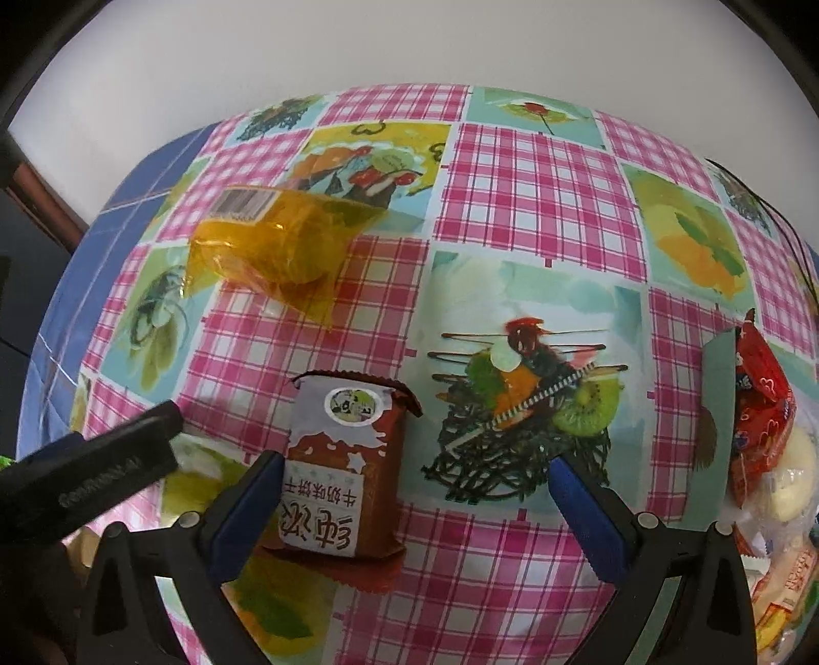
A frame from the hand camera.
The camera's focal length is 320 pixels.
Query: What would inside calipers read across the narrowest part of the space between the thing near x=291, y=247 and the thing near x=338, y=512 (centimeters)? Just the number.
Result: 3.4
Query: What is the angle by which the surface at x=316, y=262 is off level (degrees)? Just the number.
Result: 76
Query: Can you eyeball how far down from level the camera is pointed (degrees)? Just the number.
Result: 67
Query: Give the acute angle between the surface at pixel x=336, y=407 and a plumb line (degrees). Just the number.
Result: 84
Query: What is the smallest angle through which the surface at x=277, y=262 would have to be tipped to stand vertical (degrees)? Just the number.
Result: 26
